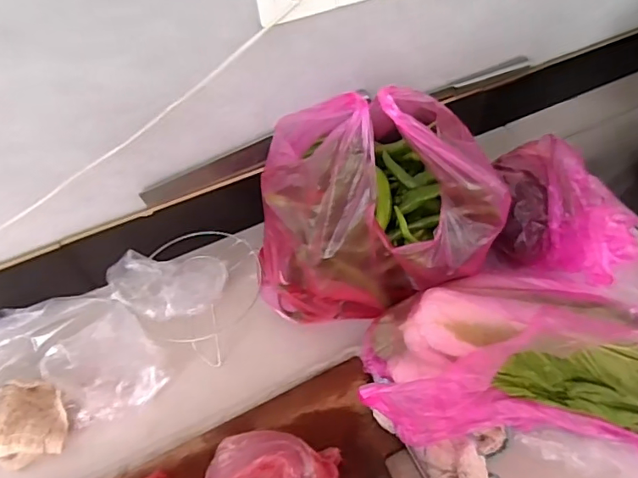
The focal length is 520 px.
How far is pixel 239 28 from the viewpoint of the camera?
0.541 m

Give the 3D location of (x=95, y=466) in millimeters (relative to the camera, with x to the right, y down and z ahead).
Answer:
(-238, 244, 585)

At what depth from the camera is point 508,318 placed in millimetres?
446

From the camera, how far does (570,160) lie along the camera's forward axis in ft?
1.940

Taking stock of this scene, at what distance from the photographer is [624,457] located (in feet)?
1.571

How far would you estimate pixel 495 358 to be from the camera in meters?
0.418

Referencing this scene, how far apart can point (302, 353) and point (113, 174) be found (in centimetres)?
31.7

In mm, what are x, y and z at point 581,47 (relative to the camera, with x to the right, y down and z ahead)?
(417, -304, 790)

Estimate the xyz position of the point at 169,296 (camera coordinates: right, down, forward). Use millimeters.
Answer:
(-166, 64, 603)

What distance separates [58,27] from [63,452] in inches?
16.94

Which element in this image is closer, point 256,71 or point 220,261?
point 256,71

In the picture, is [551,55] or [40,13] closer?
[40,13]

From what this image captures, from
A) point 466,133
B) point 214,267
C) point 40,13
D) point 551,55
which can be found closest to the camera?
point 40,13

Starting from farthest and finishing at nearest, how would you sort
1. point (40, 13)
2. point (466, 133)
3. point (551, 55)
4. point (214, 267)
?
point (551, 55) → point (214, 267) → point (466, 133) → point (40, 13)

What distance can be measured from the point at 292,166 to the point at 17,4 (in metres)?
0.271

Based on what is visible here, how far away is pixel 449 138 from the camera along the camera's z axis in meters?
0.538

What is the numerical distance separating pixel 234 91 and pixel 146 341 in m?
0.297

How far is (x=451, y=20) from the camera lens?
65.1cm

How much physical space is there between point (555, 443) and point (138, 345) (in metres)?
0.457

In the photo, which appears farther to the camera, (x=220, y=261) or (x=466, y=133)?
(x=220, y=261)

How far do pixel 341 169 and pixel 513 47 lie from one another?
0.414 meters

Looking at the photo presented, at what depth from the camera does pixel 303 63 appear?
1.982ft

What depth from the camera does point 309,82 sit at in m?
0.624
